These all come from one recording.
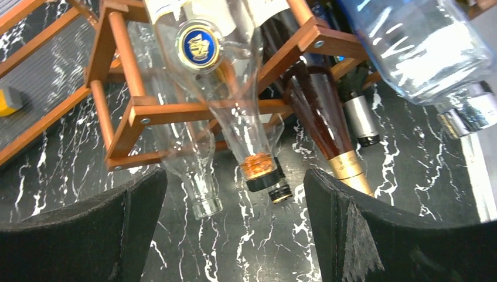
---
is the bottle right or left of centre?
Right.

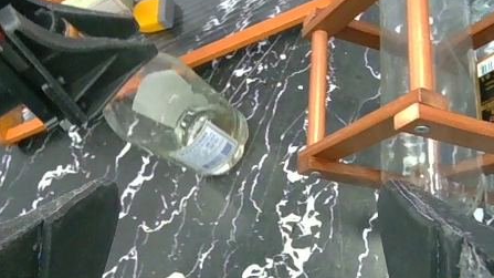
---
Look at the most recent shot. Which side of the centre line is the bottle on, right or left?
Left.

